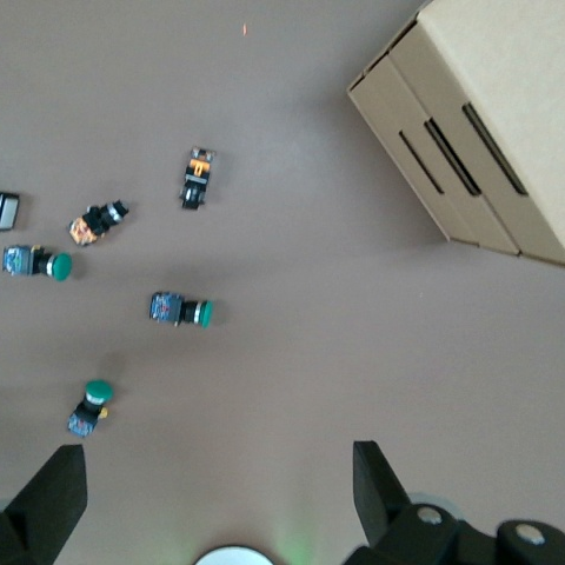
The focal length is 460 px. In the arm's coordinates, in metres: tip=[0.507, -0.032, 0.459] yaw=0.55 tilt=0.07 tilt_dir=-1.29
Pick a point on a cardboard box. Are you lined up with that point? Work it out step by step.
Cardboard box: at (500, 130)
Where the gripper would land: (245, 265)
Gap right in the image ≈ 0.201 m
Gap up in the image ≈ 0.138 m
Image right, in the arm's axes = (cos(yaw), sin(yaw)) = (cos(0.55), sin(0.55)) = (0.853, 0.523)
Image up, in the arm's axes = (-sin(yaw), cos(yaw)) = (-0.523, 0.853)
Move = gap right × image right + gap up × image up = 0.201 × (0.853, 0.523) + 0.138 × (-0.523, 0.853) = (0.099, 0.223) m
New position = tip + move = (0.507, -0.032) + (0.099, 0.223) = (0.606, 0.191) m
Distance to move = √(0.099² + 0.223²) = 0.244 m
Lined up (within 0.02 m)? 0.244 ≥ 0.02, so no
